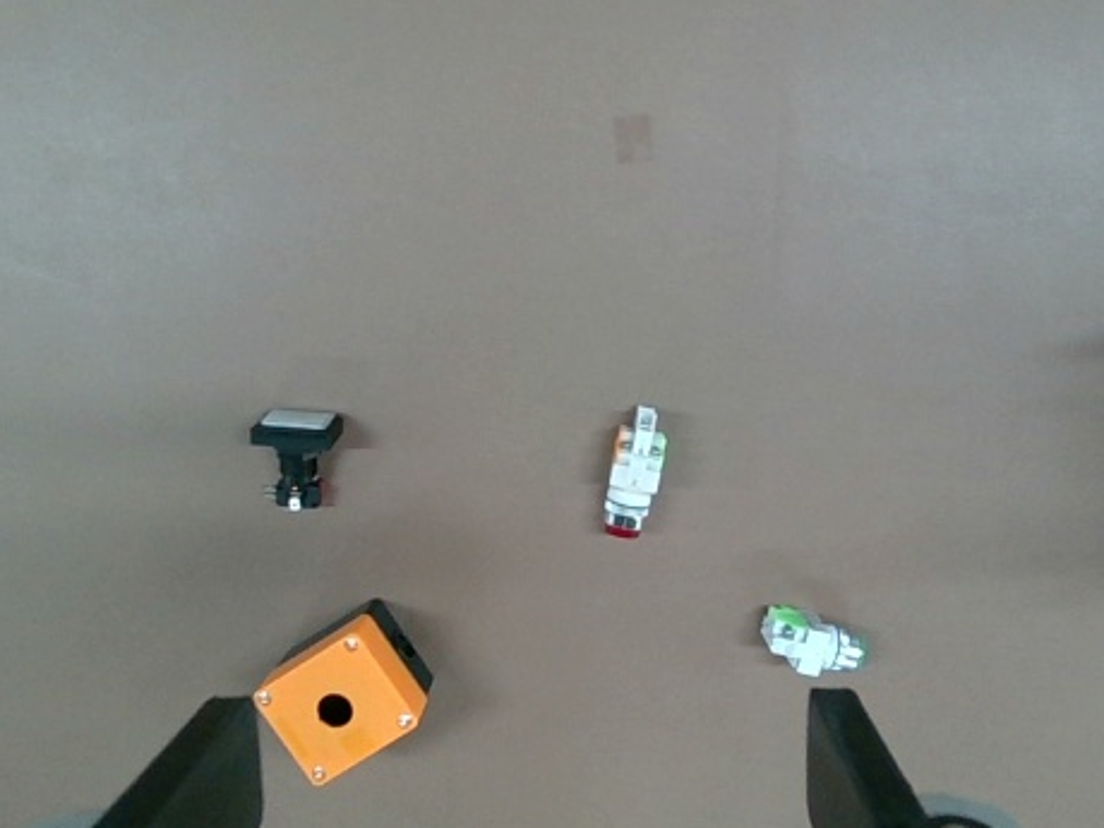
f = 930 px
To fit around the orange box, the fingers should spread 9.3 centimeters.
The picture puts the orange box at a depth of 56.0 centimeters.
